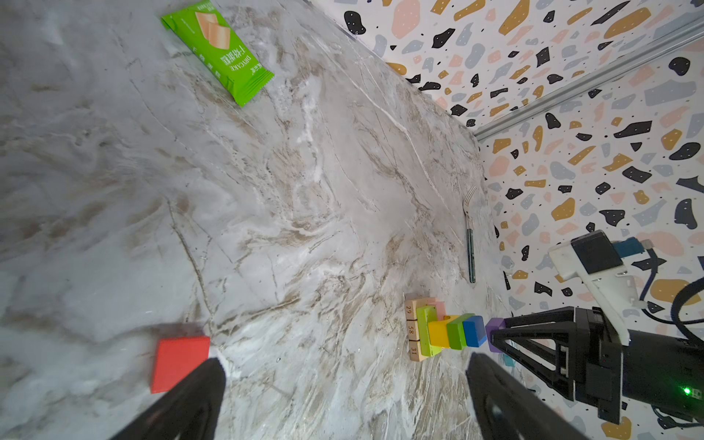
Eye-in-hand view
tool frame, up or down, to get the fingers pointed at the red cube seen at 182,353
Down.
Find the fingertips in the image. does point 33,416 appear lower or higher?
Lower.
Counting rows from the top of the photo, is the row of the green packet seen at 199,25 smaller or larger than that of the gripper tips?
Smaller.
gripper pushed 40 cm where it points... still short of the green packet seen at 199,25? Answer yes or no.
No.
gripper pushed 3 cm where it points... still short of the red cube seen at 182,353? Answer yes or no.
Yes.
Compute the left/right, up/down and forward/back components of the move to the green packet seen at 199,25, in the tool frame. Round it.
13 cm left, then 14 cm up, then 21 cm forward.
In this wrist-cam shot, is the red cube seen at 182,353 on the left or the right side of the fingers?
Left.
